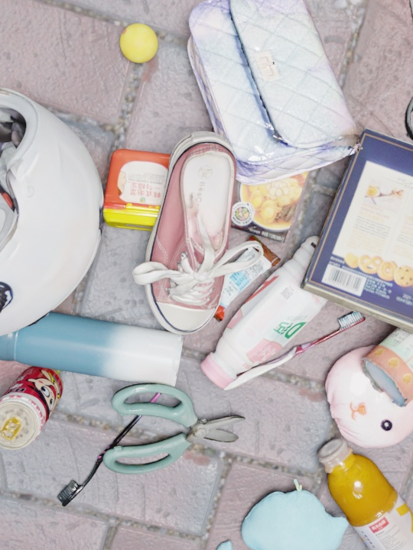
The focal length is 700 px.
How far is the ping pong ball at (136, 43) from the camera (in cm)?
74.7
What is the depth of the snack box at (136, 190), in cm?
75.2
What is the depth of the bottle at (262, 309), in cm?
78.6
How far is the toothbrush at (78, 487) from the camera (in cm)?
82.2
